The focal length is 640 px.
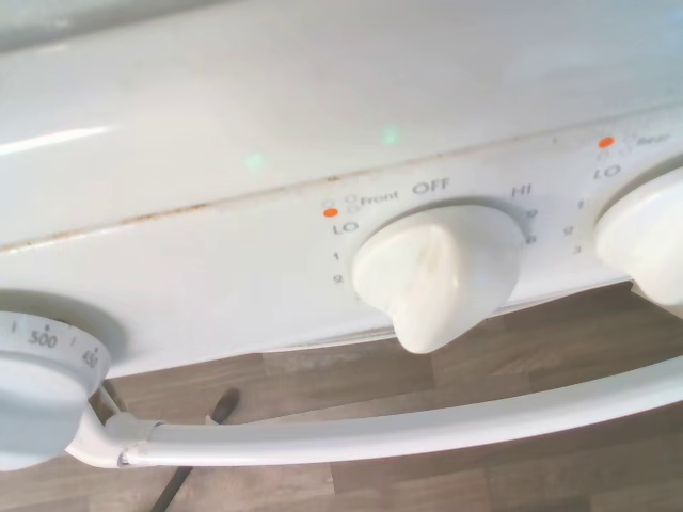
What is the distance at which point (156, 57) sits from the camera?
0.131 metres

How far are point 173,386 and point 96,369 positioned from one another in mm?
935

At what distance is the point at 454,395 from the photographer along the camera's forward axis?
3.467ft

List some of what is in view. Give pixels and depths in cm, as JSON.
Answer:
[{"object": "knob", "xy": [438, 271], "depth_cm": 16.3}]

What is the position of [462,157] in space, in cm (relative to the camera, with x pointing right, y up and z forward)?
(2.7, 2.5, 15.4)

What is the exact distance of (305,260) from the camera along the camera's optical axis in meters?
0.181

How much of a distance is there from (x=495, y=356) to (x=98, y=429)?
866 millimetres

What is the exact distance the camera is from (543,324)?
106.0cm

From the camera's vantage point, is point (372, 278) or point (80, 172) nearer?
point (80, 172)

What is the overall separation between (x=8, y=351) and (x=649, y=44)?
16.9 cm

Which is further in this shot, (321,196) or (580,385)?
(580,385)

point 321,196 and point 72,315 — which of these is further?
point 72,315

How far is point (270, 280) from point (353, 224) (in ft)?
0.111

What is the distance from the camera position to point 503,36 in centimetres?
13.1

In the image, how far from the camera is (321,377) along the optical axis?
1.068m

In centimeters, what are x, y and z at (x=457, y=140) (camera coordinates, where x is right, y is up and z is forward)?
(2.5, 2.8, 14.8)

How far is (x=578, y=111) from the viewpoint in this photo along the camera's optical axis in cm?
14.6

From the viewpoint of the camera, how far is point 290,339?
0.226 meters
